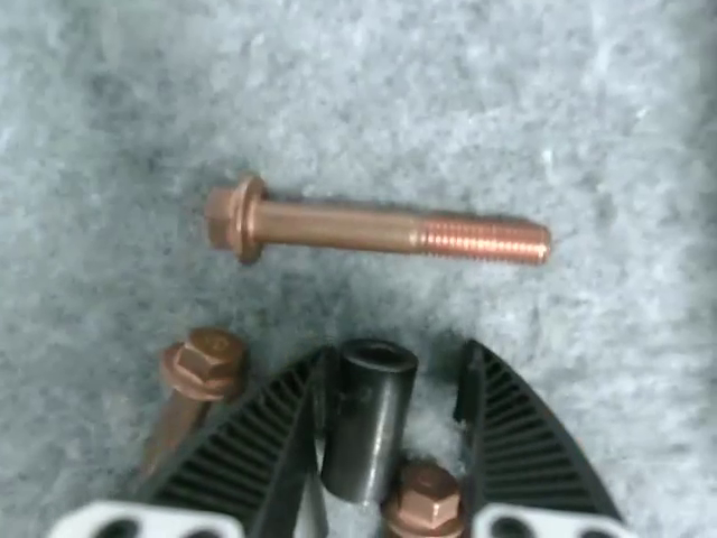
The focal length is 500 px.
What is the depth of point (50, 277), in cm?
13.2
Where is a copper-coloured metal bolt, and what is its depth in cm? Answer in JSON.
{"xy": [424, 509], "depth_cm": 11.2}
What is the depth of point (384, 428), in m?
0.110
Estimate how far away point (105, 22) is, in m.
0.119
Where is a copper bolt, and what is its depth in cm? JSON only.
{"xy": [244, 221], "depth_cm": 10.7}
